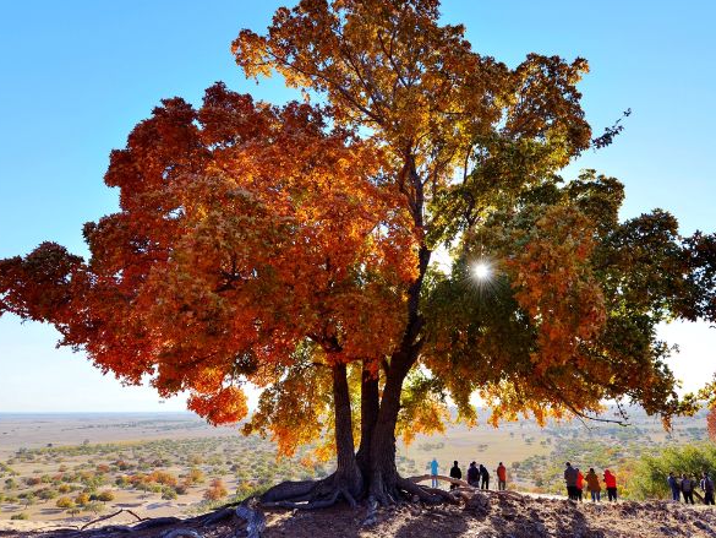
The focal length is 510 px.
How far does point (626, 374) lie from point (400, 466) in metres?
59.8

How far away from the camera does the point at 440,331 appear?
12320 mm

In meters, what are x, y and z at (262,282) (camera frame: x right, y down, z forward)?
(-1.90, 0.24, 10.68)

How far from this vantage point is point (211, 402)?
16374 millimetres

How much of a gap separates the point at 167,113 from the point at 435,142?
784 centimetres

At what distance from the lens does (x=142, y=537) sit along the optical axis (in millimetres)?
11811

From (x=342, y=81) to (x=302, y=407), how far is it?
1069cm

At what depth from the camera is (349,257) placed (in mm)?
11943

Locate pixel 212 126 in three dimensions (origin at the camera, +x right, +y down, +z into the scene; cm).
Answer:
(-397, -397, 1438)

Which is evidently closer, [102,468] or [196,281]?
[196,281]

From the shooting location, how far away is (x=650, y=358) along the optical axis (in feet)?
34.9

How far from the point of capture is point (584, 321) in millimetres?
8775

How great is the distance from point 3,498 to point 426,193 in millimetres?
43161

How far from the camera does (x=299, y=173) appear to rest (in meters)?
13.2

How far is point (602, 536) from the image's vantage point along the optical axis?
1244 cm

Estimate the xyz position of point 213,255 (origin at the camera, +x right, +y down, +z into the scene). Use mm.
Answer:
(-2676, -286, 9939)

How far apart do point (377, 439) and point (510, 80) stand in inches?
451

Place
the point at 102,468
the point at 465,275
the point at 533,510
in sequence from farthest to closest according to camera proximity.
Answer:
the point at 102,468
the point at 533,510
the point at 465,275

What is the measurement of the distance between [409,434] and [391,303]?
928 cm

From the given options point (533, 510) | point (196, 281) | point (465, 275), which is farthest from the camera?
point (533, 510)

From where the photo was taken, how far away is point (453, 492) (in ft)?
51.6

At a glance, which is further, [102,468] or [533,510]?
[102,468]

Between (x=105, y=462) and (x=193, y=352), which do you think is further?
(x=105, y=462)
